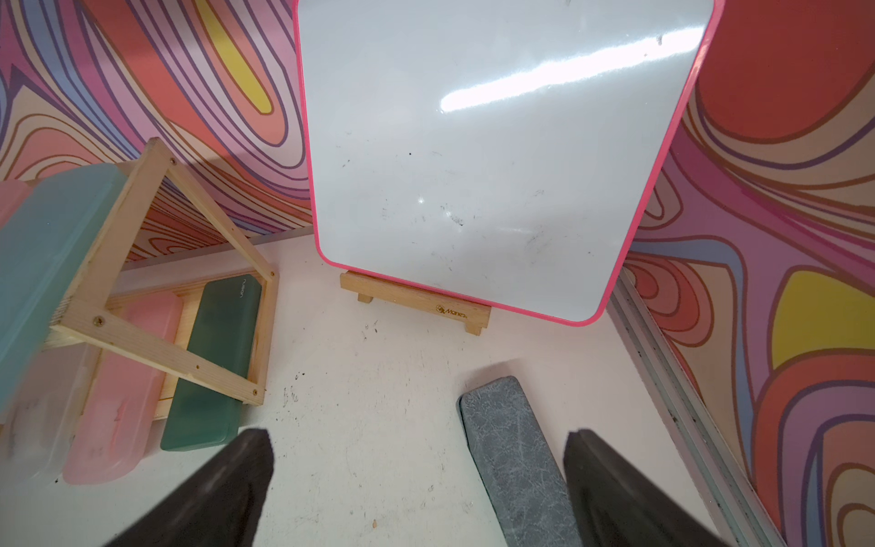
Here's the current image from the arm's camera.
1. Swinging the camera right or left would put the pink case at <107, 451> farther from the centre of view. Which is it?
right
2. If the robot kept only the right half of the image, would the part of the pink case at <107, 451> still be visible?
no
